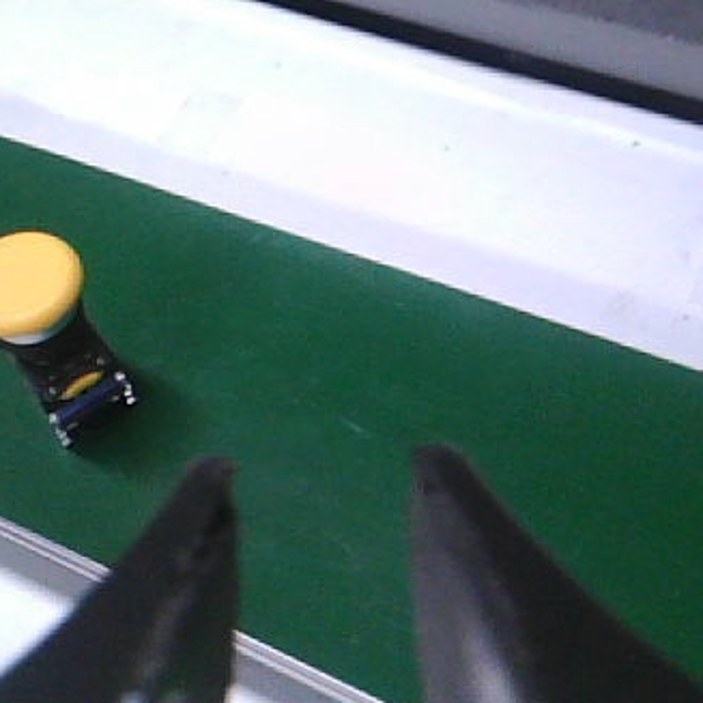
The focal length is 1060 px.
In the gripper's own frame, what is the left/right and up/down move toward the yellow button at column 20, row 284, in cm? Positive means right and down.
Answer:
-10, 5
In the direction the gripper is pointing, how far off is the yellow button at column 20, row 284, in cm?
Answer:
20
